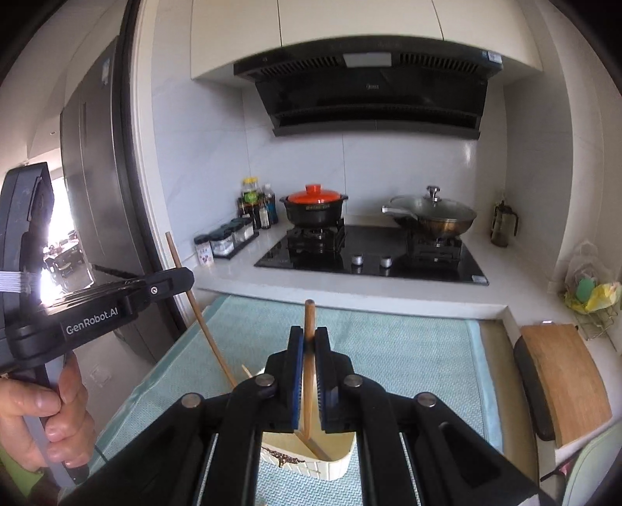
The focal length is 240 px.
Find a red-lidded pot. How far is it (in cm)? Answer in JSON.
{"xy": [315, 206], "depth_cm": 78.7}
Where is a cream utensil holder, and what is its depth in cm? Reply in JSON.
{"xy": [342, 465], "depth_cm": 22.3}
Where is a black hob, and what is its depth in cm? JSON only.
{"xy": [373, 253], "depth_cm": 79.9}
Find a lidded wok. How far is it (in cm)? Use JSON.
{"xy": [435, 218], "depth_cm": 61.6}
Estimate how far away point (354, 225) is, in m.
1.058
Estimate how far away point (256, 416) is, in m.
0.063
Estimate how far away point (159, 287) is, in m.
0.144
